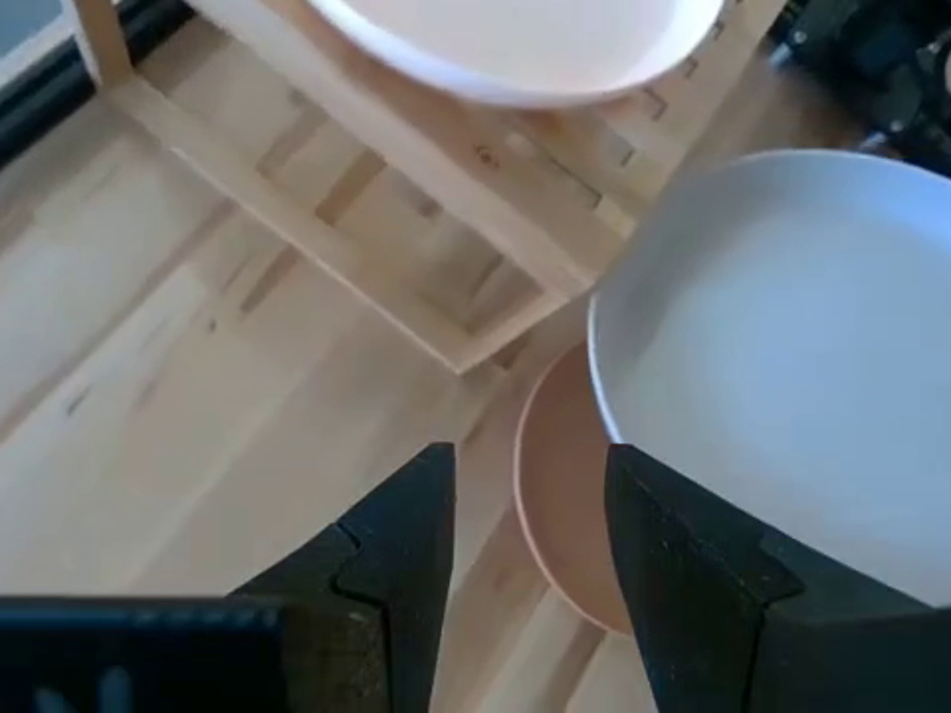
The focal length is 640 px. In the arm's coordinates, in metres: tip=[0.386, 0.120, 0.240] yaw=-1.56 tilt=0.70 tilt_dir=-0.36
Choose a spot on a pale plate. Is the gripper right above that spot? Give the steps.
Pale plate: pixel (852, 327)
Going straight down, the gripper lands at: (364, 529)
Offset right in the picture: about 0.227 m
Offset up in the picture: about 0.097 m
Picture right, in the arm's axes = (cos(yaw), sin(yaw)) = (cos(-1.56), sin(-1.56)) = (0.011, -1.000)
Picture up, in the arm's axes = (-sin(yaw), cos(yaw)) = (1.000, 0.011)
Move = offset right * picture right + offset up * picture up = 0.227 * (0.011, -1.000) + 0.097 * (1.000, 0.011) = (0.099, -0.226) m
Target = tip + move = (0.386, 0.120) + (0.099, -0.226) = (0.485, -0.106) m
Distance to move = sqrt(0.099^2 + (-0.226)^2) = 0.247 m
Lined up (within 0.02 m)? 0.247 >= 0.02, so no
